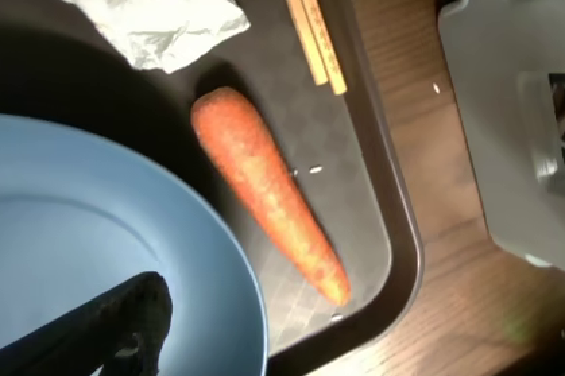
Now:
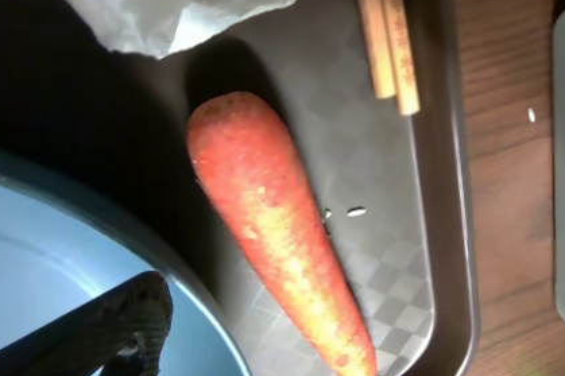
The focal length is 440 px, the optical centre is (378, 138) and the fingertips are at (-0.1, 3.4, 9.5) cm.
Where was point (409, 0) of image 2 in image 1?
[326, 17]
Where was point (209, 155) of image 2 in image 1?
[206, 126]
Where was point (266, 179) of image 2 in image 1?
[244, 138]
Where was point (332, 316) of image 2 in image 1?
[305, 238]
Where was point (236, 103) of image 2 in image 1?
[220, 92]
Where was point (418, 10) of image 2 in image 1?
[335, 23]
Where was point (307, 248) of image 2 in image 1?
[279, 185]
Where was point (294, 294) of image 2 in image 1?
[275, 221]
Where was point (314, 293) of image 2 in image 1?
[289, 219]
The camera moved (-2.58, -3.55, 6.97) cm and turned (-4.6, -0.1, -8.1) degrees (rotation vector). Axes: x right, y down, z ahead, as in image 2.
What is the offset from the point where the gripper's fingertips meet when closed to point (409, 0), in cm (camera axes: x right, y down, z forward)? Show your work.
In image 1: (326, 17)
Lens distortion: small
Corrected for the turn = (326, 17) rotated by (4.6, 0.1, 8.1) degrees = (346, -28)
Disparity in x = 346 - 409 = -63 px
Pixels from centre = 346 - 378 = -32 px
Depth = (focal length × move right - pixels from centre × move ahead) / disparity = (440 × (-2.58) - (-32) × 6.97) / (-63) = (-1135.2 - (-223.04)) / (-63) = -912.16 / (-63) = 14.5 cm
Right of the camera = (x - centre x) × depth / focal length = (409 - 378) × 14.5 / 440 = 1.0 cm
Down from the camera = (y - centre y) × depth / focal length = (0 - 138) × 14.5 / 440 = -4.5 cm
From the fingertips = (right, down, depth) - fingertips = (1.0, -4.5, 14.5) - (-0.1, 3.4, 9.5) = (1.1, -7.9, 5.0) cm
Would closing now pinch that exact spot? no
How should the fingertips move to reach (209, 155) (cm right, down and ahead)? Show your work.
In image 1: (206, 126)
Lens distortion: small
Corrected for the turn = (206, 126) rotated by (4.6, 0.1, 8.1) degrees = (212, 66)
Disparity in y = 66 - 155 = -89 px
Pixels from centre = 66 - 138 = -72 px
Depth = (focal length × move down - pixels from centre × move ahead) / disparity = (440 × (-3.55) - (-72) × 6.97) / (-89) = (-1562 - (-501.84)) / (-89) = -1060.16 / (-89) = 11.9 cm
Right of the camera = (x - centre x) × depth / focal length = (209 - 378) × 11.9 / 440 = -4.6 cm
Down from the camera = (y - centre y) × depth / focal length = (155 - 138) × 11.9 / 440 = 0.5 cm
From the fingertips = (right, down, depth) - fingertips = (-4.6, 0.5, 11.9) - (-0.1, 3.4, 9.5) = (-4.5, -2.9, 2.4) cm
Would closing now pinch that exact spot? no
